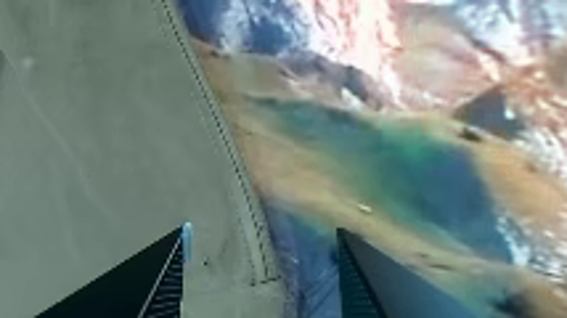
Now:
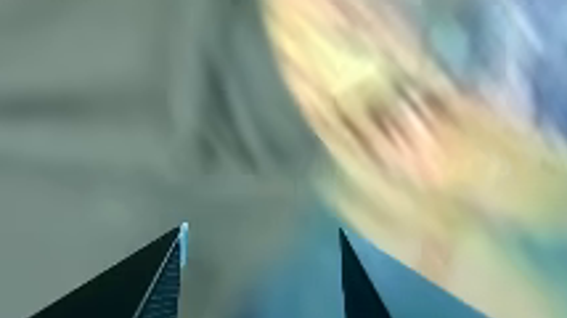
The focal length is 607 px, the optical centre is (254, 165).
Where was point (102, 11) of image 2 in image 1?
out of view
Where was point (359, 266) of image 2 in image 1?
on the gripper
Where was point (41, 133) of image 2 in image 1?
out of view
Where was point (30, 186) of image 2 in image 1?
out of view
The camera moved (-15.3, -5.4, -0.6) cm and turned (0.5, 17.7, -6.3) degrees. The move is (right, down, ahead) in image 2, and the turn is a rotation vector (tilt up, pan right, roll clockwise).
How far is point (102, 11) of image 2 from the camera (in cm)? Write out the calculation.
Match in image 1: out of view, so can't triangulate
Depth: about 27.3 cm
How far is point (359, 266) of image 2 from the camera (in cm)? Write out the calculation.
Match in image 1: it moves with the camera, so can't triangulate
Depth: about 14.3 cm
